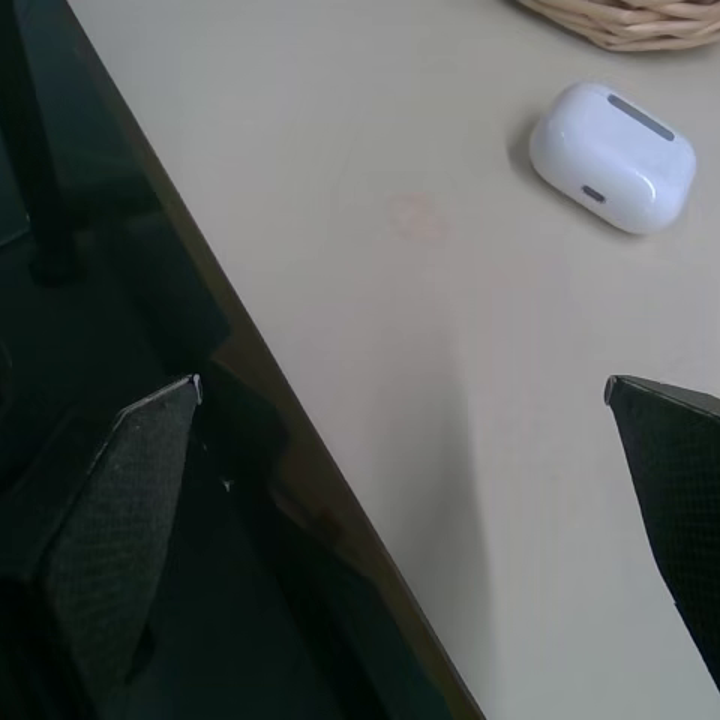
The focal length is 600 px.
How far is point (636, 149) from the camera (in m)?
0.198
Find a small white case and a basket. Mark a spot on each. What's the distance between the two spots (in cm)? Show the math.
Small white case: at (600, 149), depth ~ 19.8 cm
Basket: at (623, 26), depth ~ 25.0 cm
Difference across the image ~ 7.7 cm
Depth difference = 25.0 - 19.8 = 5.2 cm
Straight-line distance = sqrt(difference across the image**2 + depth difference**2) = sqrt(7.7**2 + 5.2**2) = 9.3 cm
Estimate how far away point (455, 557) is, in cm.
13.9
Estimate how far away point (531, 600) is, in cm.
13.6
